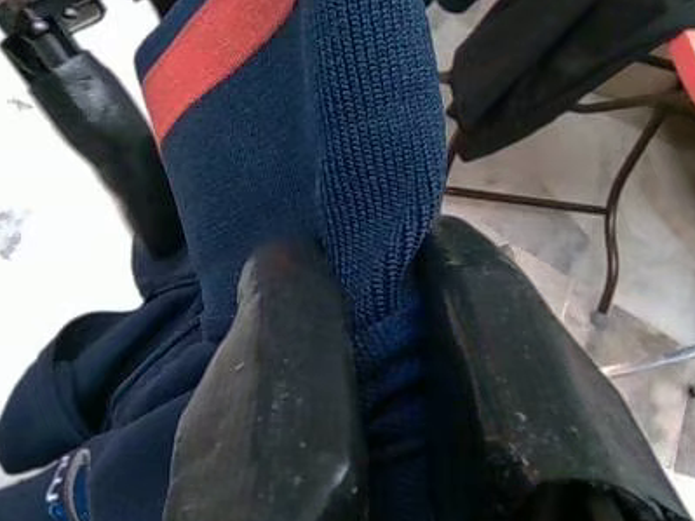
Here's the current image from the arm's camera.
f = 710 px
(1) Is the point at [681, 51] further back in the scene than the point at [194, 13]? (Y/N)
Solution: Y
(2) Is the point at [617, 60] further back in the scene than the point at [33, 206]? (Y/N)
Solution: N
(3) What's the z-distance of the point at [474, 314] from the camera?
Solution: 7cm
(4) If you stretched a string from the point at [474, 314] straight to the point at [194, 13], how long would it be?
Solution: 10cm
(5) depth from camera for the point at [357, 166]
Solution: 8cm
(6) I'm wondering how far the point at [33, 206] is from the point at [357, 166].
Solution: 99cm
(7) The point at [681, 51] to the point at [617, 60], how far?
Solution: 5cm
